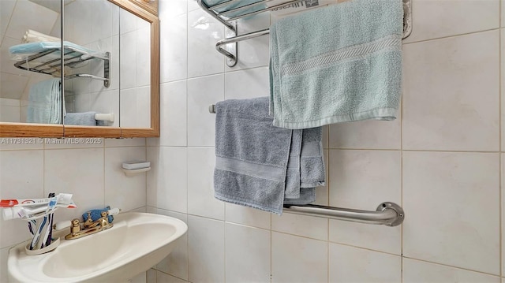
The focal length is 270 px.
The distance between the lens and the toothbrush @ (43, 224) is 85.8 cm.
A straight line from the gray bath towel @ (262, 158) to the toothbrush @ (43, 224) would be 71.9 cm long.
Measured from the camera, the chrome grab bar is 74.9 cm away.
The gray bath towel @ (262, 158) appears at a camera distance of 86.0 cm.
